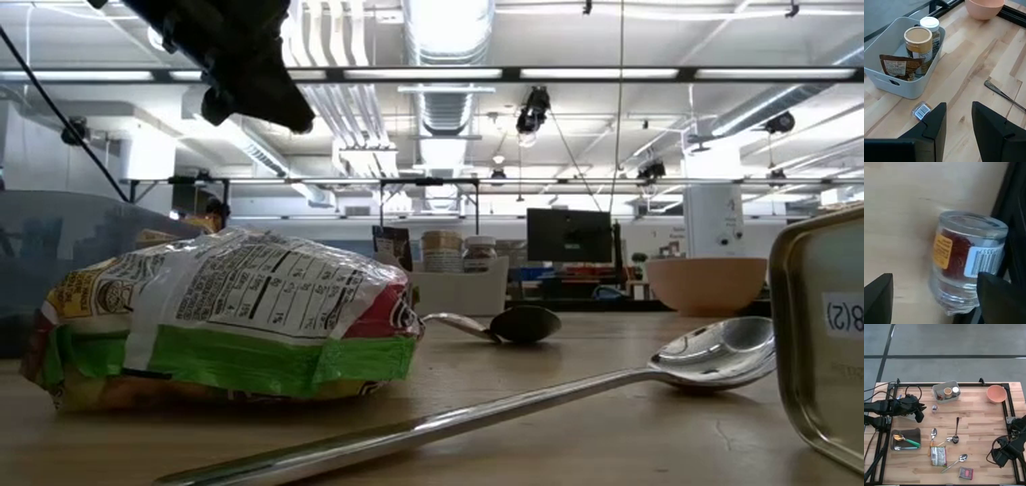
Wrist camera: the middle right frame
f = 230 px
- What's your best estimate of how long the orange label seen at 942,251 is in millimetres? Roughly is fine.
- ~19 millimeters.
